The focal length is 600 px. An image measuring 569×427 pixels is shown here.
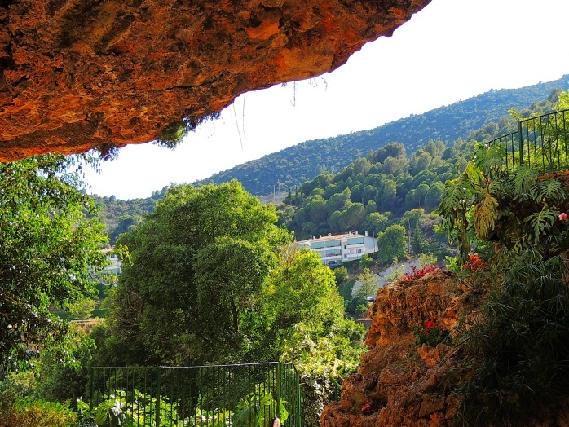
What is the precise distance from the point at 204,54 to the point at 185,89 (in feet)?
1.42

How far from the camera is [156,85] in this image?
4.64 metres

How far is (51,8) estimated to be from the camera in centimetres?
364

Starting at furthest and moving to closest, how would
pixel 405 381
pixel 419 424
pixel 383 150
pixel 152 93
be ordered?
pixel 383 150, pixel 405 381, pixel 419 424, pixel 152 93

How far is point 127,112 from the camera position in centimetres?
498

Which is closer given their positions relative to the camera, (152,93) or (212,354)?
(152,93)

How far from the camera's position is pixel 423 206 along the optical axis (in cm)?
5982

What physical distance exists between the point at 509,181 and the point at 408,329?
2.80m

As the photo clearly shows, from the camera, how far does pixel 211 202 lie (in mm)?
23391

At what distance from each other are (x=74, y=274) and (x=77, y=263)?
212 millimetres

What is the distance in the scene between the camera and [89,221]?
33.3 ft

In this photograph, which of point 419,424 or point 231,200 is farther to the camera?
point 231,200

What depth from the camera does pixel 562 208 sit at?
8.61 m

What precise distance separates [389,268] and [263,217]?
35293 millimetres

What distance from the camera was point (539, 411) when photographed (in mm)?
5300

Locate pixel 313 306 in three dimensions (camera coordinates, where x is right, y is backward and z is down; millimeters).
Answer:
(1092, -22398, 3496)

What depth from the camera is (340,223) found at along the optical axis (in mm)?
66524

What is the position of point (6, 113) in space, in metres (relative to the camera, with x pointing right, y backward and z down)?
(-2.05, -4.56, -0.73)

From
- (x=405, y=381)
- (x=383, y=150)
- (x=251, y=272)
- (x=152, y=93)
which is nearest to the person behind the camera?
(x=152, y=93)

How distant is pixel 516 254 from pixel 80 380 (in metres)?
15.5

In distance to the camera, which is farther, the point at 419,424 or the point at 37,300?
the point at 37,300

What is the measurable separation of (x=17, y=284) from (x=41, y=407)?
2.10m

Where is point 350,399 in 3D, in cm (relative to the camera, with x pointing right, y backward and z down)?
(99, -888, 278)
